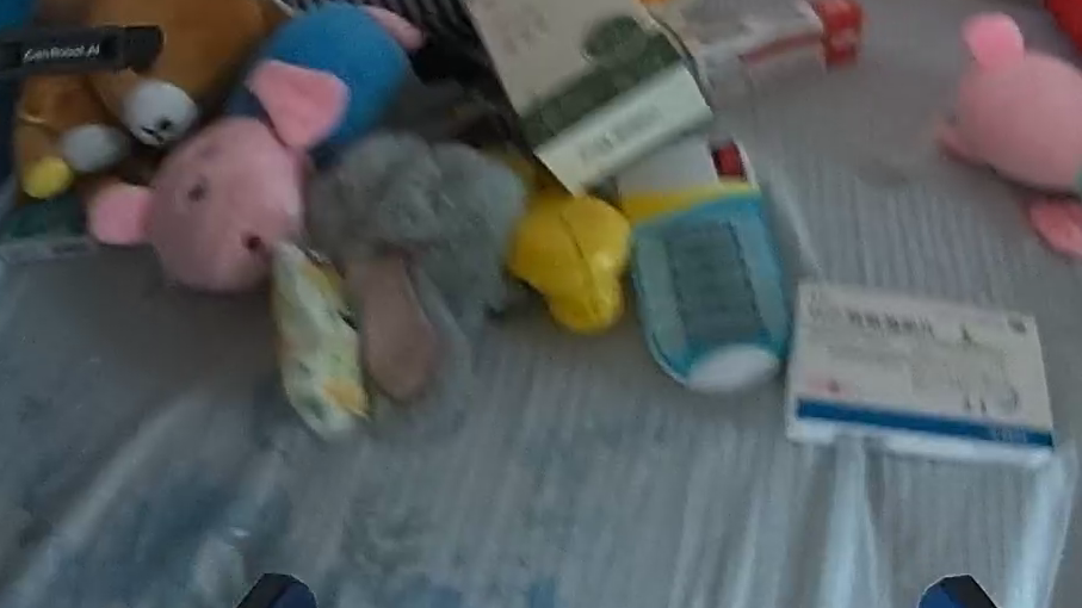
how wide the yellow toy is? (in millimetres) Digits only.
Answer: 52
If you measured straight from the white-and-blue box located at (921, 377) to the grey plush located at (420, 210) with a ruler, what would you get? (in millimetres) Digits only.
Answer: 228
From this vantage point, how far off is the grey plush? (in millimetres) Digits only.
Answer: 303
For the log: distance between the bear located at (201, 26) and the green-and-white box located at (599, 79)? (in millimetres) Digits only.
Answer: 229
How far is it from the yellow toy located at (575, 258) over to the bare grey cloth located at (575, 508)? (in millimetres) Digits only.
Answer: 104
